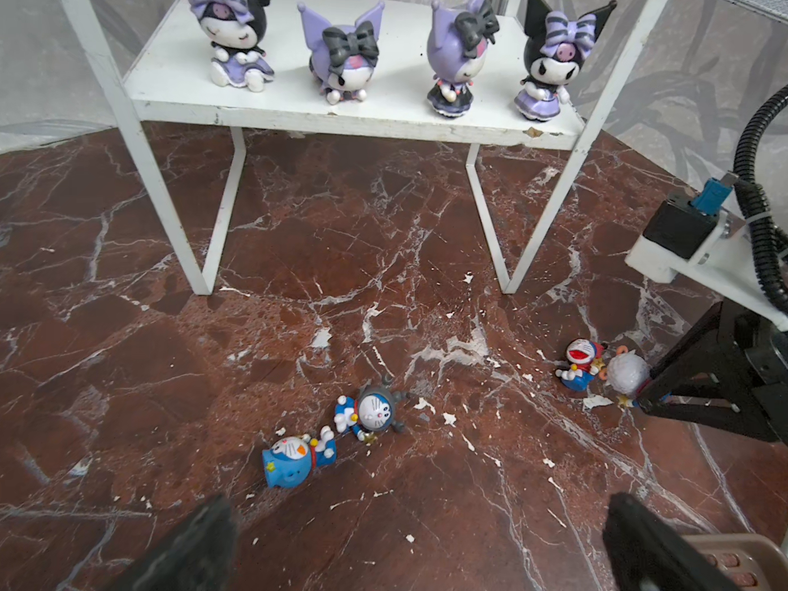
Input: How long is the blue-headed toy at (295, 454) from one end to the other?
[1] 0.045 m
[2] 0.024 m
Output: 1
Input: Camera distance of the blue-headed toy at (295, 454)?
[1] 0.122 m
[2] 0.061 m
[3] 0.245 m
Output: 3
